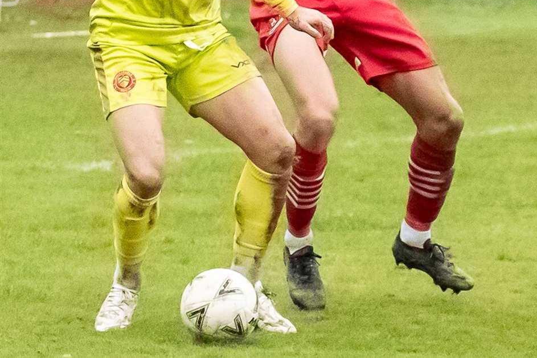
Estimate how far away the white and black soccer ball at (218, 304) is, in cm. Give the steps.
Endpoints: (179, 304), (256, 304)
Physical size ≈ 26.2 cm
Size in pixels = 256 − 179 = 77 px
Focal length ≈ 2650 px
Depth = focal length × physical size ÷ size in pixels = 2650 × 26.2 ÷ 77 = 901.7 cm
